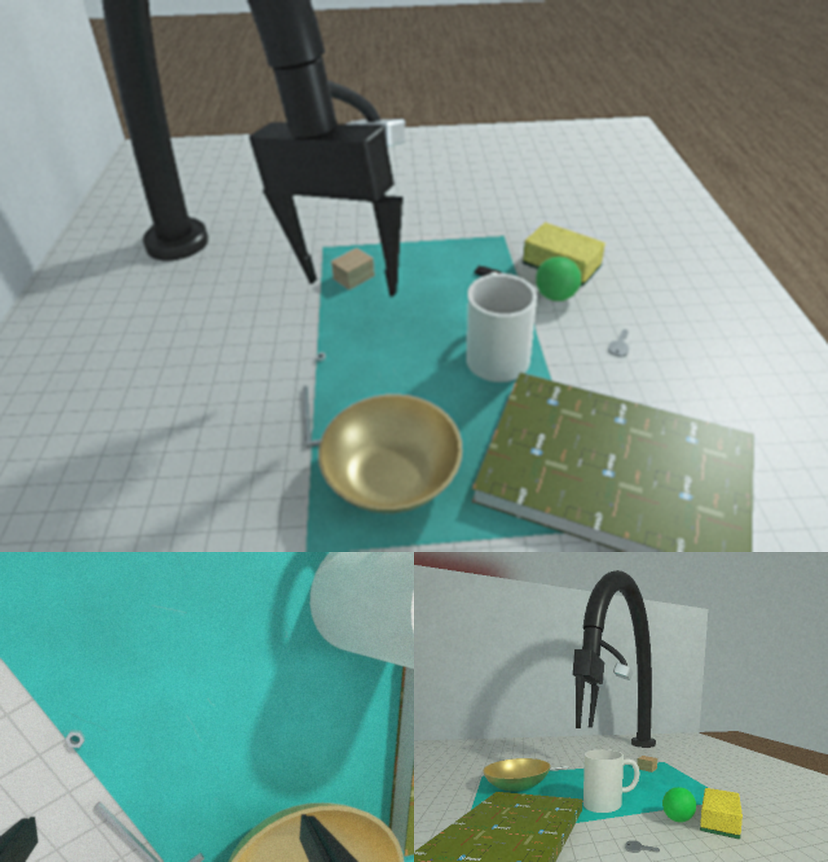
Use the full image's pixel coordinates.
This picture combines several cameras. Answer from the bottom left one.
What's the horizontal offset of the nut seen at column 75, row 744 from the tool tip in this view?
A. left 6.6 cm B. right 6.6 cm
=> A
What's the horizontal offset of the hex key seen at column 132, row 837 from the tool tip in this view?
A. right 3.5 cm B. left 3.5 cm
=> B
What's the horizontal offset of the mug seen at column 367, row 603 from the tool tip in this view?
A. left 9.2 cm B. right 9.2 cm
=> B
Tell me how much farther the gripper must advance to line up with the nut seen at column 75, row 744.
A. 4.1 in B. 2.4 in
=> A
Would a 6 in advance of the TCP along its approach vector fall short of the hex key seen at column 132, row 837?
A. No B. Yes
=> A
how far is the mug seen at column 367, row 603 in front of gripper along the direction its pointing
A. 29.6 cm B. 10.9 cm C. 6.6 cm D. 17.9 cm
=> C
